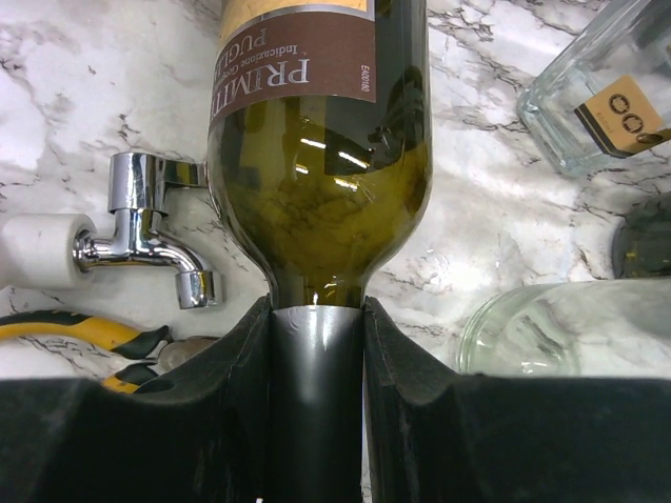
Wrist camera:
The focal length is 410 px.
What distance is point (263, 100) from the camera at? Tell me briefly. 10.7 centimeters, roughly.
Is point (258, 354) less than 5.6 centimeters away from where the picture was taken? no
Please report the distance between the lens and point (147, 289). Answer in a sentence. I'd say 22.0 centimeters.
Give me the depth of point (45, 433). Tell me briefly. Close to 3.5 centimeters.
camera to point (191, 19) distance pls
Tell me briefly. Somewhere near 24.3 centimeters.
